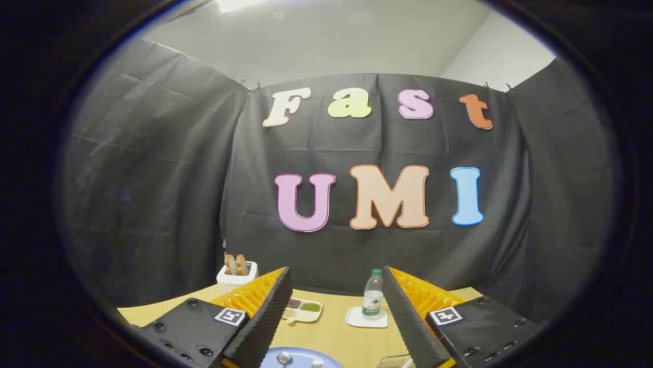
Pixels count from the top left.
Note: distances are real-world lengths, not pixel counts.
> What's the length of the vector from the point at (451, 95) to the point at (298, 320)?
The distance is about 138.5cm.
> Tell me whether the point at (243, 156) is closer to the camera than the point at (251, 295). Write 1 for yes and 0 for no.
0
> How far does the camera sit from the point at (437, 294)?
I'd say 7.8cm.
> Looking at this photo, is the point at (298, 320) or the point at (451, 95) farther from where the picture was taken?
The point at (451, 95) is farther.
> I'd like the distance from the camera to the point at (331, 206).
Its depth is about 81.3cm.
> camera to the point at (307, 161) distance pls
It's 90.0cm away.
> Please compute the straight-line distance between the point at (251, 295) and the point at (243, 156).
It's about 102.3cm.
